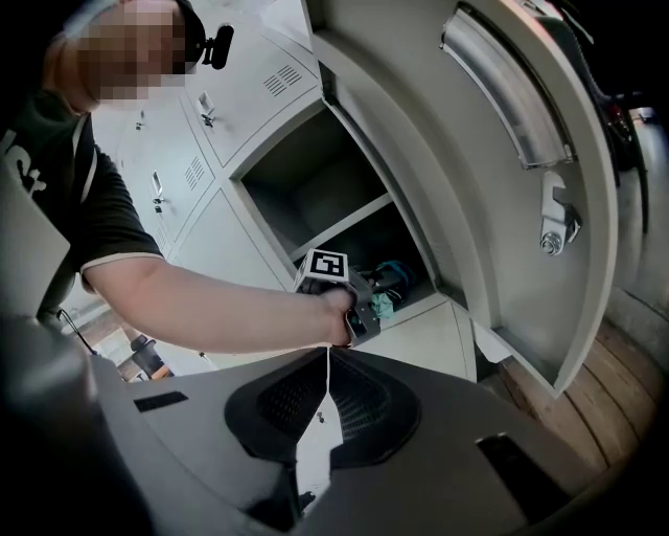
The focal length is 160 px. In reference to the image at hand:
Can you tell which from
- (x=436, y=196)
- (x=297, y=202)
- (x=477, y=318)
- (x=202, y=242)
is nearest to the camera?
(x=436, y=196)

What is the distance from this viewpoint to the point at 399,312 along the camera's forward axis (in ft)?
0.96

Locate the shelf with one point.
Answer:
(345, 225)

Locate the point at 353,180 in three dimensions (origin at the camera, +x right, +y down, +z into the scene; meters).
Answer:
(0.081, -0.349, 0.576)

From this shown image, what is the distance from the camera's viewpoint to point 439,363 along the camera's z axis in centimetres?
32.0

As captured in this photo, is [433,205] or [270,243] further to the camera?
[270,243]

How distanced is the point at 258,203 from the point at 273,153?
12.8cm

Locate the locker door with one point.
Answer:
(503,208)

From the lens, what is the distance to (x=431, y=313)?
28.1 centimetres

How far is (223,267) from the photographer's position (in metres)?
0.34

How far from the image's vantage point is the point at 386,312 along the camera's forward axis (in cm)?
26.5

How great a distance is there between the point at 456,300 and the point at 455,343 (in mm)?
180

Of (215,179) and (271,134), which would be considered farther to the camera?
(215,179)

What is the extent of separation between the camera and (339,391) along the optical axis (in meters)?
0.09

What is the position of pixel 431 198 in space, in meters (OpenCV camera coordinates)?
(0.107, -0.077, 0.149)

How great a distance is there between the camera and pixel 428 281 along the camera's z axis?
316 millimetres

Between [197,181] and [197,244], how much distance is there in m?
0.16

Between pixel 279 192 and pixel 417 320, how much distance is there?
59.3 centimetres

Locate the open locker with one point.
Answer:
(274, 169)

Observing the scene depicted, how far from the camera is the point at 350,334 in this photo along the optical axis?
201 mm
